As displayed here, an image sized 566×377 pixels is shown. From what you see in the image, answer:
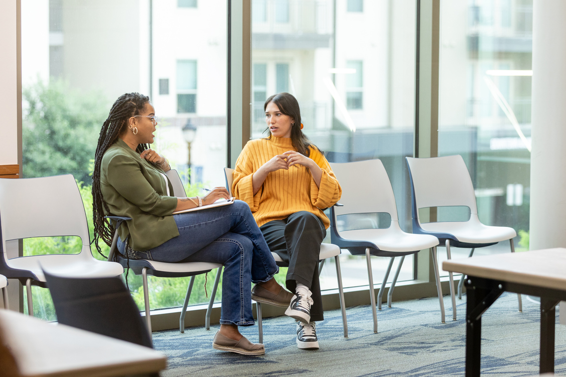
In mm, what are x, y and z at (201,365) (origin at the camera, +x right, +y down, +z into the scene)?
(-356, 780, 5484)

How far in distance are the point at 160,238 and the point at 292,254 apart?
0.74 m

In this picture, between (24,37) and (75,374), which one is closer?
(75,374)

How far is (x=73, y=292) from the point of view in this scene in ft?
7.44

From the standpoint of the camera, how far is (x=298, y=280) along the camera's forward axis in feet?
19.3

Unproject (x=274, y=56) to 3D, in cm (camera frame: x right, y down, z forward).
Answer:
(-5, -80, 756)

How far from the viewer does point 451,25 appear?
898 cm

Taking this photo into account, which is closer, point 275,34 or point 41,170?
point 41,170

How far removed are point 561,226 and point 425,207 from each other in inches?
34.7

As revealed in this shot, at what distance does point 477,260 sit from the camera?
3.38 metres

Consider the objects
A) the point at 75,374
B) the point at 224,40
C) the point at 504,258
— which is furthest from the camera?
the point at 224,40

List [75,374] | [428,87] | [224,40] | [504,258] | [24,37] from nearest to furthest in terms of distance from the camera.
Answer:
[75,374] → [504,258] → [24,37] → [224,40] → [428,87]

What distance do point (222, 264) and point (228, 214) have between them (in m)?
0.23

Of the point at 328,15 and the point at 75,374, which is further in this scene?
the point at 328,15

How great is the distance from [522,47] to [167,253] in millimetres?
4757

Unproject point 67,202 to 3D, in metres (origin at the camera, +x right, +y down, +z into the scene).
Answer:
(-1.02, 0.06, 5.90)

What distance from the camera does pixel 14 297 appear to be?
234 inches

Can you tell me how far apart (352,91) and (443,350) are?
8.76ft

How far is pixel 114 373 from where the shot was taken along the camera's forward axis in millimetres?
1690

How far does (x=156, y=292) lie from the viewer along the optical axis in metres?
6.93

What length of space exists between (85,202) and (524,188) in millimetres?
4251

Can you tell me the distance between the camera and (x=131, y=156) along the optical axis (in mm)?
5662

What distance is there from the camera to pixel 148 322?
18.4ft
